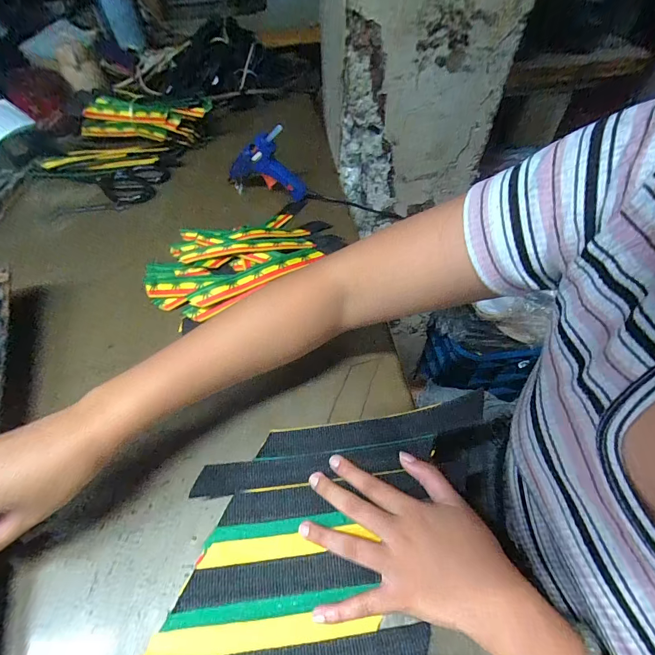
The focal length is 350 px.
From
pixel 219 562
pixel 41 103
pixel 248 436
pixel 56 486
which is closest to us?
pixel 56 486

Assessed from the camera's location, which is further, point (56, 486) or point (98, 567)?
point (98, 567)

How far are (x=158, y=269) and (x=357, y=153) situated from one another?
1.133 feet

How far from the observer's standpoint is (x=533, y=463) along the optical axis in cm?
25.1

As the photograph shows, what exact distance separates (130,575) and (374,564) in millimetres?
195

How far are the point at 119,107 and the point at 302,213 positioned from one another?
1.458ft

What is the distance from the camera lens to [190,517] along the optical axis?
0.31 m

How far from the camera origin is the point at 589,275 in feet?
0.67

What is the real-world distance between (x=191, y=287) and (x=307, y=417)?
223mm

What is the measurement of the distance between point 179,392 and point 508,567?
0.873ft

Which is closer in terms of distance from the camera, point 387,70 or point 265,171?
point 387,70

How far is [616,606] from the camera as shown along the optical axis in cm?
19.8

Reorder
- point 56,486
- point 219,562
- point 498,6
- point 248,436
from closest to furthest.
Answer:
point 56,486
point 219,562
point 248,436
point 498,6

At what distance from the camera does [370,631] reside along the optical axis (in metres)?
0.25

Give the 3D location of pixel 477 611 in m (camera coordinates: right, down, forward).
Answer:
(0.097, 0.185, 0.230)

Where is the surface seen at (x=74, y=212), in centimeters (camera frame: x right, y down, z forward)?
(-42.9, -19.5, 60.0)

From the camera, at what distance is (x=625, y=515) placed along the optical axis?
19.4cm

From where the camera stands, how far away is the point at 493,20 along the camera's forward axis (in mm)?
414

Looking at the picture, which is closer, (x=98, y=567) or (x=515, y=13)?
(x=98, y=567)

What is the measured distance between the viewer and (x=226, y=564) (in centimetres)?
27.9

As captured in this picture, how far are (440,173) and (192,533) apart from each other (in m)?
0.56

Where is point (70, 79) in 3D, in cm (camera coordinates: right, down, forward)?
(-53.9, -52.1, 74.5)

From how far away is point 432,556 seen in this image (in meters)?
0.25
